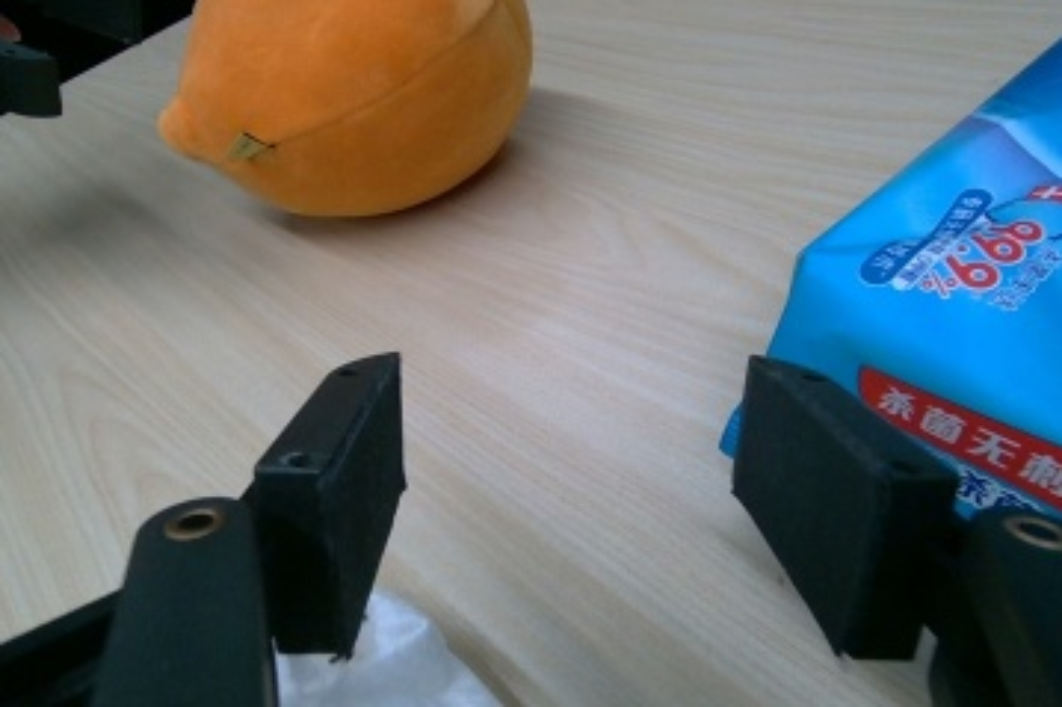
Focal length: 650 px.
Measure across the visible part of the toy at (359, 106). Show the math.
True size ≈ 13.7 cm
Endpoints: (170, 106), (522, 106)
Size in pixels = 522 - 170 = 352 px
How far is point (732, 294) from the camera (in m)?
0.209
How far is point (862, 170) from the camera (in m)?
0.234
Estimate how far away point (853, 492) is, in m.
0.073
